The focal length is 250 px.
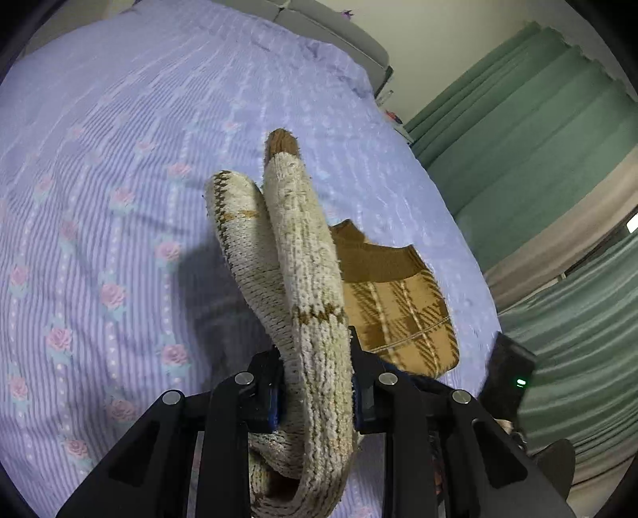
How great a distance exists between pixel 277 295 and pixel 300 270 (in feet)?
0.07

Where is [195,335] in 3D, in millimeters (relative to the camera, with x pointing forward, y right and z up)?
(172, -93, -51)

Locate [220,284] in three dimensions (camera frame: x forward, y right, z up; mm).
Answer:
(201, -82, -12)

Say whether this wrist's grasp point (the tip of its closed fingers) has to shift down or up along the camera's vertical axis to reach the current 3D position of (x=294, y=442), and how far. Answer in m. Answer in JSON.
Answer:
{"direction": "down", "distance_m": 0.024}

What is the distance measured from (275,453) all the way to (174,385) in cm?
11.9

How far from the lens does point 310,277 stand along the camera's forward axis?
78mm

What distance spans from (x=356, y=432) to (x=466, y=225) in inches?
69.20

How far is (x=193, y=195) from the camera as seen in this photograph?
0.21 metres

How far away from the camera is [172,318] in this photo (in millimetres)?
164

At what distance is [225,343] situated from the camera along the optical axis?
184mm

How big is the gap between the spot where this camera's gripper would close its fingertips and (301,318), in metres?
0.06

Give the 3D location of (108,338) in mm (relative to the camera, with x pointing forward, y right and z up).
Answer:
(126, -150, -49)

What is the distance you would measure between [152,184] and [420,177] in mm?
836

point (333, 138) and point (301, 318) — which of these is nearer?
point (301, 318)

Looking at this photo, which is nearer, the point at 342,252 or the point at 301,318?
the point at 301,318

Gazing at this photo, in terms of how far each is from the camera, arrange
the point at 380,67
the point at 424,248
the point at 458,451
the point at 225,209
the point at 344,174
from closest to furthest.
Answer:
the point at 458,451 → the point at 225,209 → the point at 344,174 → the point at 424,248 → the point at 380,67

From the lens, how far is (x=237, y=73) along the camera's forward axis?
39.9 cm

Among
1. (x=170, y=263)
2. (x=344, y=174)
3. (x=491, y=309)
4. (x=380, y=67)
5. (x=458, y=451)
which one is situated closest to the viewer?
(x=458, y=451)

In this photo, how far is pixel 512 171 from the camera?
1137 millimetres

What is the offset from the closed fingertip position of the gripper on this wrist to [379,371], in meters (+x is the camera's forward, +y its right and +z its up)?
(-0.054, 0.022, 0.001)

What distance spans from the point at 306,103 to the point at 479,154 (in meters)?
1.52

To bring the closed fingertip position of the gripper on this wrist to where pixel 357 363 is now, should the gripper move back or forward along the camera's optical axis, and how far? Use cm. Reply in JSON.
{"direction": "back", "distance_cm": 5.1}

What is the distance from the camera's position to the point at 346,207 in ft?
1.17

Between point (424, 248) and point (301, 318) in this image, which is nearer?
point (301, 318)

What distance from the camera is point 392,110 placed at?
1.85 m

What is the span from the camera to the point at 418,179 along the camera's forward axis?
2.447 ft

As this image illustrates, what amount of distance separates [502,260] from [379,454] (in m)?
1.54
